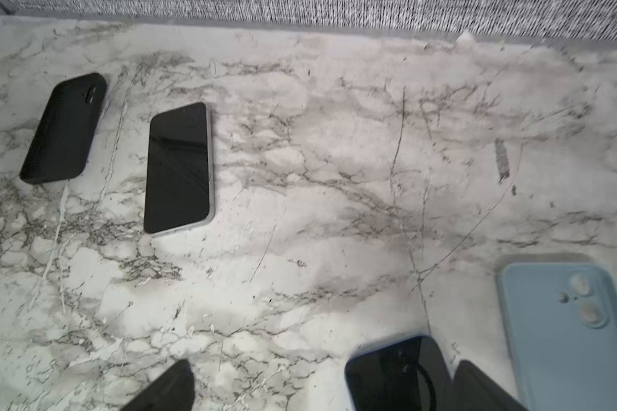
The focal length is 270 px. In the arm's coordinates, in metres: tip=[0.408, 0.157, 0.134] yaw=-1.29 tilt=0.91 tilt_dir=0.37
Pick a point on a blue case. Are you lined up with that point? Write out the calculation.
Blue case: at (579, 359)
Going straight down, the gripper lands at: (342, 367)
Offset right in the picture ≈ 0.166 m
Offset up in the picture ≈ 0.003 m
Picture right, in the arm's axes = (cos(yaw), sin(yaw)) = (cos(-1.29), sin(-1.29)) = (0.277, -0.961)
Picture up, in the arm's axes = (-sin(yaw), cos(yaw)) = (0.961, 0.277)
Move = offset right × picture right + offset up × picture up = 0.166 × (0.277, -0.961) + 0.003 × (0.961, 0.277) = (0.049, -0.159) m
Goal = tip + move = (0.408, 0.157) + (0.049, -0.159) = (0.457, -0.002) m
Distance to move = √(0.049² + (-0.159)²) = 0.166 m
Lined up (within 0.02 m)? 0.166 ≥ 0.02, so no
